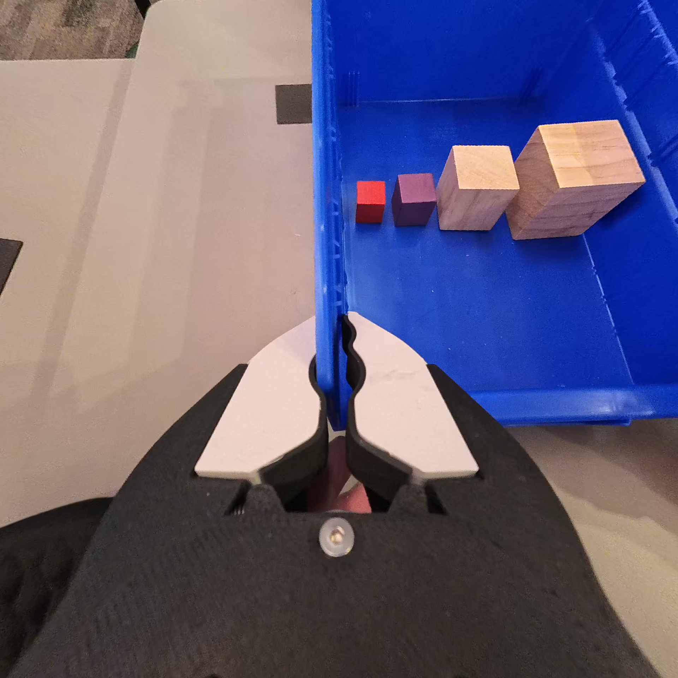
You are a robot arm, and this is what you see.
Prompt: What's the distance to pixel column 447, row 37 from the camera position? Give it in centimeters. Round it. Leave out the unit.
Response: 22

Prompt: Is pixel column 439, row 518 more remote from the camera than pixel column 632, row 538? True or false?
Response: False

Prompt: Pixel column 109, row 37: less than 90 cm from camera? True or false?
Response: False

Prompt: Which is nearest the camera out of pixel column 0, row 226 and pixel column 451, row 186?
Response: pixel column 451, row 186

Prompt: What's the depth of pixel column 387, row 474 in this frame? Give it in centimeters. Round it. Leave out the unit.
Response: 7

